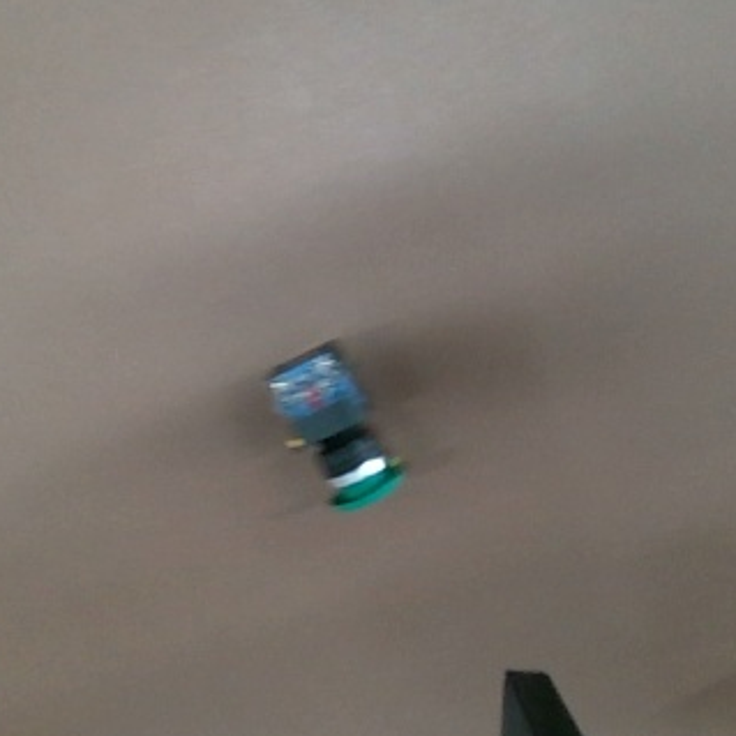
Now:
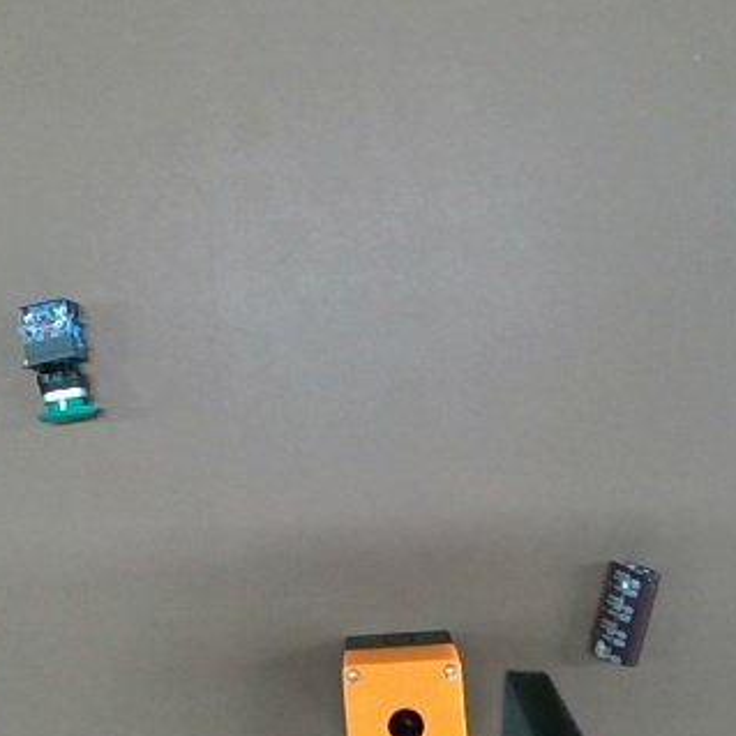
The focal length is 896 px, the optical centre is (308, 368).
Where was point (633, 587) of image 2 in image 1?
out of view
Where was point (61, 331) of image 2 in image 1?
[332, 393]
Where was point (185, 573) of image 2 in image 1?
[558, 629]
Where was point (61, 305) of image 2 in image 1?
[320, 359]
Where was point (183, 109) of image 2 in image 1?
[406, 30]
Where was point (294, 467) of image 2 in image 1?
[673, 473]
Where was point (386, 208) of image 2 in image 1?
out of view
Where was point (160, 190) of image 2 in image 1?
[403, 156]
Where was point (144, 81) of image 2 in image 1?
[337, 5]
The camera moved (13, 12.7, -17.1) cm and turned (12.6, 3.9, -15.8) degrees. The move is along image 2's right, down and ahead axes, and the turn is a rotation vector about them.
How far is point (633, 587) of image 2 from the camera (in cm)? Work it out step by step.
In image 1: out of view, so can't triangulate
Depth ≈ 56.6 cm
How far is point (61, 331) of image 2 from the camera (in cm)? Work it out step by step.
In image 1: (332, 393)
Lens distortion: small
With the camera's turn undone = (332, 393) rotated by (-12.6, -3.9, 15.8) degrees = (236, 590)
Disparity in y = 590 − 331 = 259 px
Pixels from centre = 590 − 368 = 222 px
Depth = (focal length × move down − pixels from centre × move ahead) ÷ disparity = (896 × 12.7 − 222 × (-17.1)) ÷ 259 = (11379.2 − (-3796.2)) ÷ 259 = 15175.4 ÷ 259 = 58.6 cm
